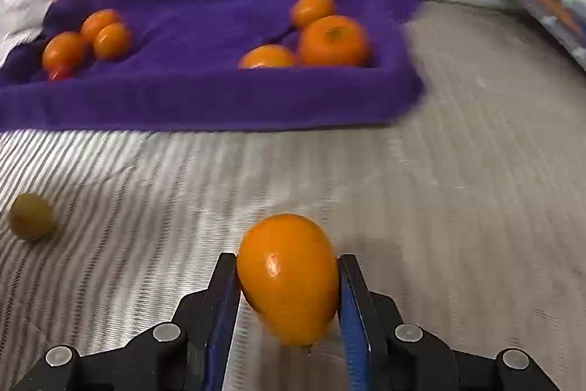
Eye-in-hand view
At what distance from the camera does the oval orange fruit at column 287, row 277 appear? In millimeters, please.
Depth: 98 mm.
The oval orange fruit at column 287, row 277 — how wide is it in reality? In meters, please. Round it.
It's about 0.03 m across.
